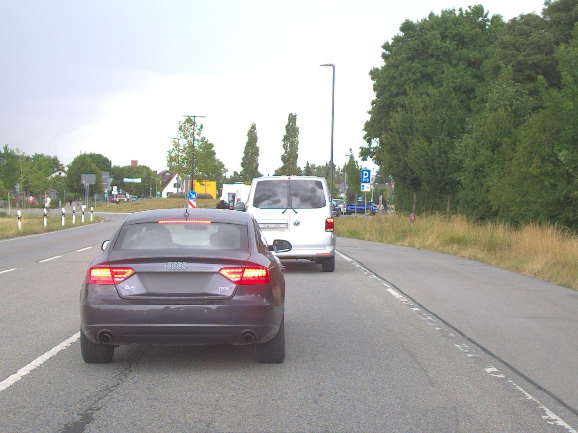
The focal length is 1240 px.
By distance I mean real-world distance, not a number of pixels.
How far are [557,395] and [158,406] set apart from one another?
3.12 m

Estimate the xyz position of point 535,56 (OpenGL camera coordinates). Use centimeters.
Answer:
(1162, 752, -5837)

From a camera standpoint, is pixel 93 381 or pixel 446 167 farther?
pixel 446 167

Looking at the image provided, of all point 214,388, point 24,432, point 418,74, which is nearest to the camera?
point 24,432

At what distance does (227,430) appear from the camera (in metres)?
8.07

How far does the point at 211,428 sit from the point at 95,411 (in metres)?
1.03

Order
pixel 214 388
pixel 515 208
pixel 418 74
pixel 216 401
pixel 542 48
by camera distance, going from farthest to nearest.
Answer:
1. pixel 418 74
2. pixel 542 48
3. pixel 515 208
4. pixel 214 388
5. pixel 216 401

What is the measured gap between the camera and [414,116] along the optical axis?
65588 mm

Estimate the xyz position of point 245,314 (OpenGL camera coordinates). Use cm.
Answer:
(-36, -80, -1018)

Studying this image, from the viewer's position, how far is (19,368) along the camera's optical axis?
36.1ft

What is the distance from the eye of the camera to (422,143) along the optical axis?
214 feet

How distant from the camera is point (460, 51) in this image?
3040 inches

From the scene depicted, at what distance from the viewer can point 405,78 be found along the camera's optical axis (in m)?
79.6

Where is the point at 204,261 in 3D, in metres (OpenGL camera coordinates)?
(-0.69, -0.36, -10.09)

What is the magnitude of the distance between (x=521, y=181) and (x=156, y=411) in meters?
37.4

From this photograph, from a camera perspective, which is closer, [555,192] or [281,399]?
[281,399]

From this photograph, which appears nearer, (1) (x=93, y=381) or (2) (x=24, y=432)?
(2) (x=24, y=432)

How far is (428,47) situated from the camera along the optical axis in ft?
259

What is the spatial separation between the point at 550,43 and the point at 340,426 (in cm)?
5248

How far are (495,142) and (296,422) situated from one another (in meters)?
43.4

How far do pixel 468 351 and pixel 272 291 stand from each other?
282cm

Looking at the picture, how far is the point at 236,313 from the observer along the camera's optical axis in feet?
33.3

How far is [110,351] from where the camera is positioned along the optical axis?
1074cm
